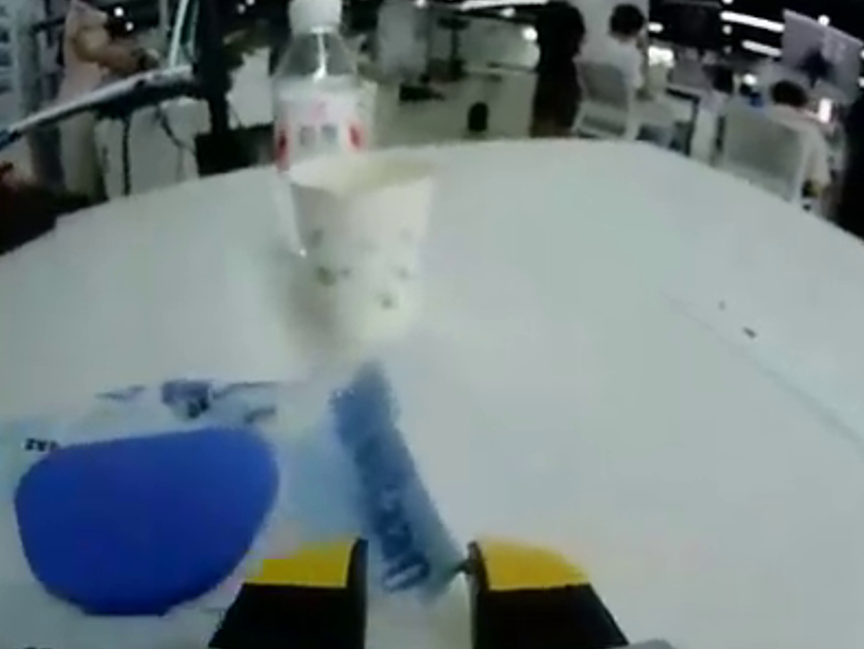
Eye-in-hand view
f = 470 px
1. The pale paper cup: which way does the blue lid have to move to get there, right or left?
right
2. Is the pale paper cup too wide for a 140 millimeters grip?
No.
3. If the robot picked up the pale paper cup and set it down at the blue lid, would the object move farther from the camera or closer to the camera?
closer
4. quick one: in the image, would the blue lid go down or up to get to the pale paper cup?
up
